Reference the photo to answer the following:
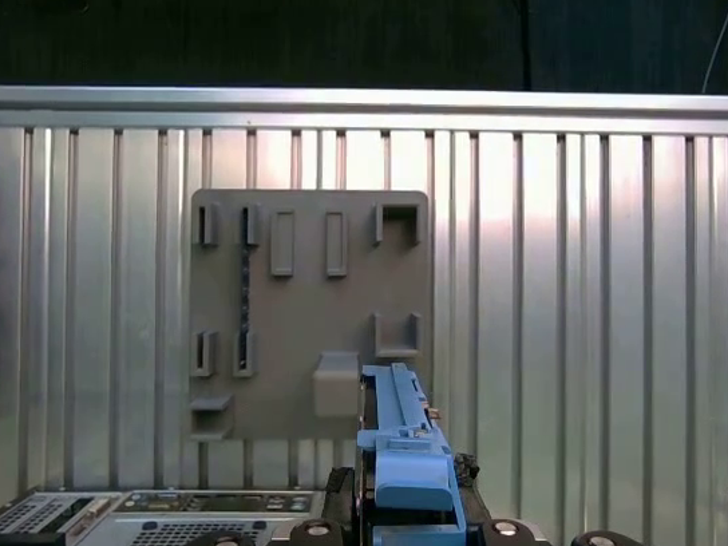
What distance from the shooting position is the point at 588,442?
0.472 m

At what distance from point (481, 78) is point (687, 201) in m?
0.908

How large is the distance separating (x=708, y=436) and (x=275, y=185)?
1.484 feet

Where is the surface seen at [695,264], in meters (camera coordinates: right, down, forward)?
(0.301, -0.008, 0.475)

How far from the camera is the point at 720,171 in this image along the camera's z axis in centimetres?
47.7

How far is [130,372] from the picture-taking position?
0.465 meters

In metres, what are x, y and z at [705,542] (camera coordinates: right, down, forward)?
(0.310, 0.245, 0.474)

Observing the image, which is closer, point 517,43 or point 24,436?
point 24,436

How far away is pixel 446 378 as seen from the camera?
1.542 feet

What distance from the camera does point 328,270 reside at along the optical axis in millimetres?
453

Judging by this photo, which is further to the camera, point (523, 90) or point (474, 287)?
point (523, 90)

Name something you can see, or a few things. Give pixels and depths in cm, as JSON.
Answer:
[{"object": "holder plate", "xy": [308, 311], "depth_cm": 45.8}]

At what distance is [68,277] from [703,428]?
585 mm

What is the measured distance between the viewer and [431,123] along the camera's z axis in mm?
471

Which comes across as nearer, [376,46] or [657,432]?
[657,432]

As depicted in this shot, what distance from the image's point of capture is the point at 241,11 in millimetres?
1278

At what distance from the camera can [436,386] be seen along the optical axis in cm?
47.0

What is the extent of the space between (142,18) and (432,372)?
1.225 meters
